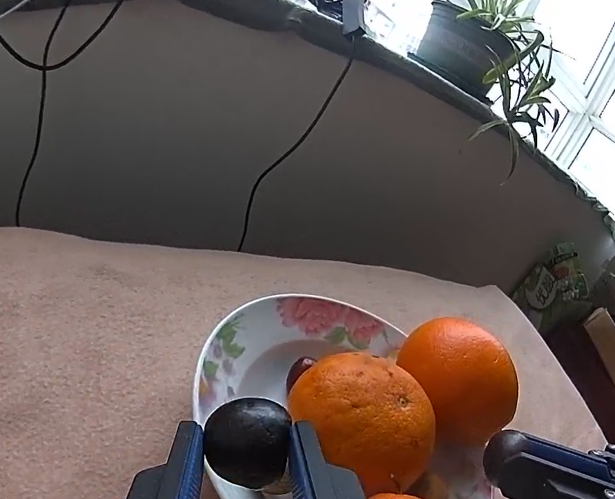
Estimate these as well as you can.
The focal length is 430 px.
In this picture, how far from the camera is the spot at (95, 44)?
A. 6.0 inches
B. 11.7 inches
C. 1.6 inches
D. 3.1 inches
B
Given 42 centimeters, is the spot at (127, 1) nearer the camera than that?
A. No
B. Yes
B
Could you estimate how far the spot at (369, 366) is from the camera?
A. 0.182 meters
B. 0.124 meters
A
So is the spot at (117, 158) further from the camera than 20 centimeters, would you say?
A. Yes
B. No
A
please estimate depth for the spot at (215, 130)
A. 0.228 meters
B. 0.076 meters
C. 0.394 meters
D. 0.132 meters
C
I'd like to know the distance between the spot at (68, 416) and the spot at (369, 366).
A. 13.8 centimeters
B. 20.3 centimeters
A
